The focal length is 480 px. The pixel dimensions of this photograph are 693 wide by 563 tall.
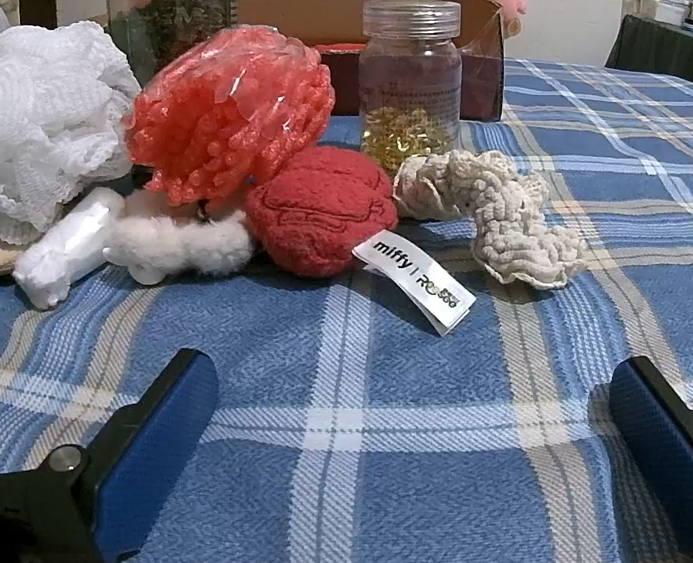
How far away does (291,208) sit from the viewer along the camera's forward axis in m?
0.135

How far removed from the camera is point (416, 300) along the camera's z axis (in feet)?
0.410

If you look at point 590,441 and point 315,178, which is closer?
point 590,441

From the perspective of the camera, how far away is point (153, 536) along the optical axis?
0.080 m

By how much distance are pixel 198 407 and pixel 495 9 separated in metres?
0.265

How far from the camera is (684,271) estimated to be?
138mm

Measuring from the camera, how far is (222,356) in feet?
0.402

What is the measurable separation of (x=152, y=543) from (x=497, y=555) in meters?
0.065

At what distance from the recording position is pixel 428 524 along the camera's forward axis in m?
0.081

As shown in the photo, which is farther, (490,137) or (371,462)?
(490,137)

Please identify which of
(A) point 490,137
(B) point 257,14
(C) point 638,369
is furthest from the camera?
(B) point 257,14

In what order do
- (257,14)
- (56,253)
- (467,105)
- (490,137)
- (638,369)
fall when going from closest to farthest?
1. (638,369)
2. (56,253)
3. (490,137)
4. (467,105)
5. (257,14)

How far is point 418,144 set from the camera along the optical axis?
0.621 ft

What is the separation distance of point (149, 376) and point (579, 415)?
0.106 m

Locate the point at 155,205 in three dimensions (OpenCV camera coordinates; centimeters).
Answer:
(-6.3, -2.3, 14.8)

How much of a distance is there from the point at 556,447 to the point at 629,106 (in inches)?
13.34

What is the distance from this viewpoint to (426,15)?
156mm

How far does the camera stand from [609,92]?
13.82 inches

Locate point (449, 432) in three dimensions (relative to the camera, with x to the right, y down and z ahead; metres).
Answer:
(0.021, 0.033, 0.099)

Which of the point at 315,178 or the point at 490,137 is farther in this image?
the point at 490,137

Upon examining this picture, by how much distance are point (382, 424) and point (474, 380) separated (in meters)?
0.026

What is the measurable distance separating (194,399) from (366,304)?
0.058m

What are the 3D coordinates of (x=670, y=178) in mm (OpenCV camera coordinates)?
(165, -50, 199)
